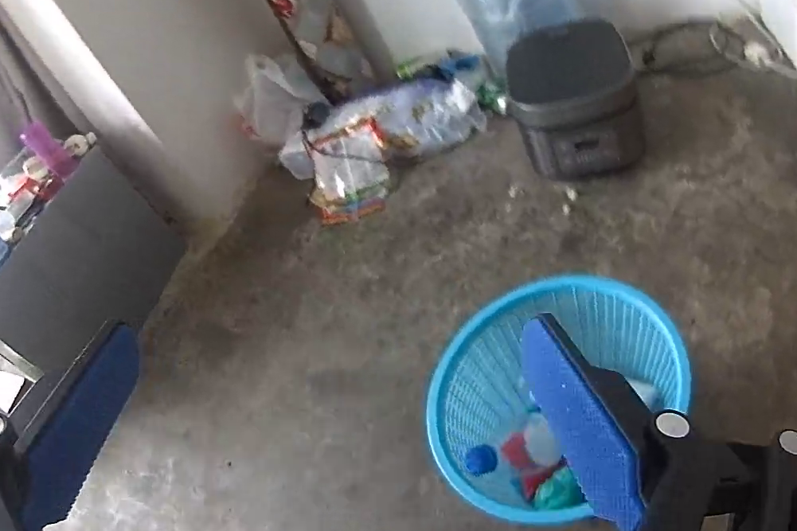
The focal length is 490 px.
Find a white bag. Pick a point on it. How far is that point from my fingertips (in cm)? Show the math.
Where the fingertips would meet: at (340, 331), depth: about 12.9 cm
White bag: at (271, 107), depth: about 133.1 cm
Ahead = object depth - fingertip depth = 133.1 - 12.9 = 120.2 cm
Right of the fingertips: about -17.8 cm
Down from the fingertips: about -28.1 cm
Distance = sqrt(ahead^2 + right^2 + down^2) = sqrt(120.2^2 + (-17.8)^2 + (-28.1)^2) = 124.7 cm
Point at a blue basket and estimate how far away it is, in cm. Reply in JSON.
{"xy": [617, 327], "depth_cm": 42.5}
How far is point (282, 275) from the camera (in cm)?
105.8
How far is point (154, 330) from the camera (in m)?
1.149
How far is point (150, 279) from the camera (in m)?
1.241
